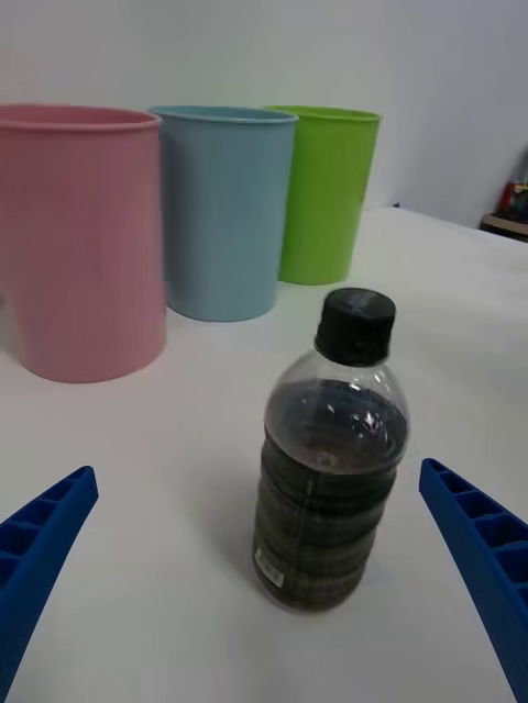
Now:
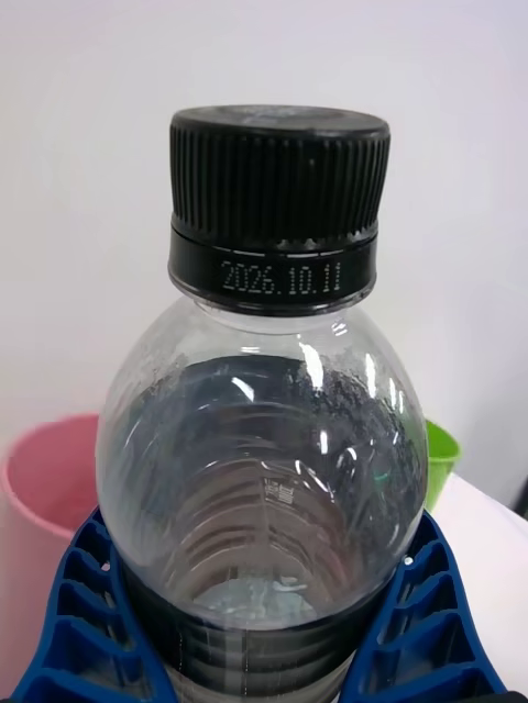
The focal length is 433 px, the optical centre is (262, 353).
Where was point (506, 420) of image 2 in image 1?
[446, 147]
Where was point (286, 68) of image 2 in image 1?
out of view
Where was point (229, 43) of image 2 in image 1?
out of view
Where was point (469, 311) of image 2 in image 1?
[388, 3]
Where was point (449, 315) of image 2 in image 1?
[366, 9]
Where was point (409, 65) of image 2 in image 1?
out of view
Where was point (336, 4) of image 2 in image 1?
out of view
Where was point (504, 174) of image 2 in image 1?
out of view
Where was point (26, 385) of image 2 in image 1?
out of view
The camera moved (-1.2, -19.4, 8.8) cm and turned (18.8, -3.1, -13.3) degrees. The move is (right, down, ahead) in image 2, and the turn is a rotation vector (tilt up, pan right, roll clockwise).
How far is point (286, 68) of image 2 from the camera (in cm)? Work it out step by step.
Match in image 1: out of view, so can't triangulate
Depth ≈ 42.5 cm
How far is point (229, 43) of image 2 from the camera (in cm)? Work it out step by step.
Match in image 1: out of view, so can't triangulate
Depth ≈ 38.8 cm
